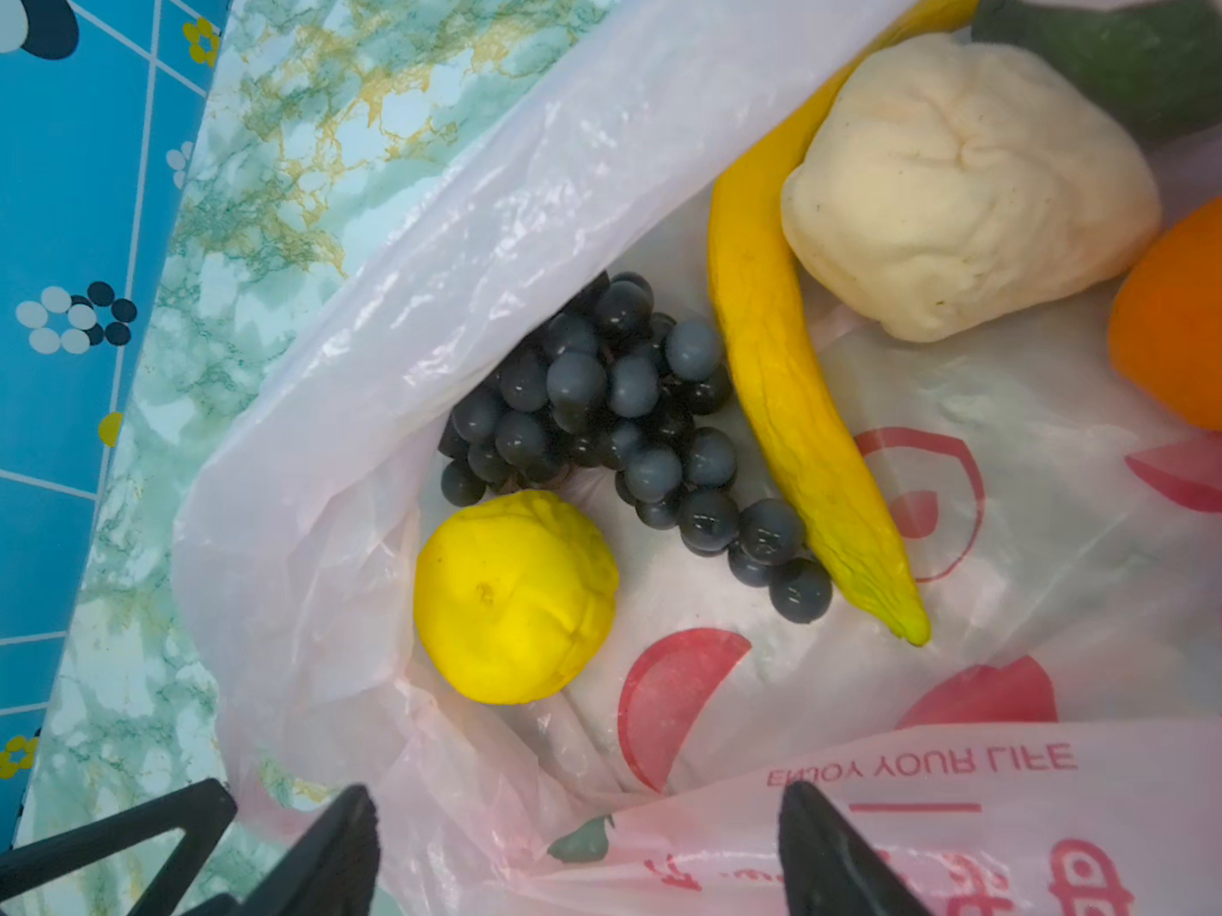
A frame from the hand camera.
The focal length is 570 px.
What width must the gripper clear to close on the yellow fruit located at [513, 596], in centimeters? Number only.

6.5

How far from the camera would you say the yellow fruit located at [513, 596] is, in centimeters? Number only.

16.9

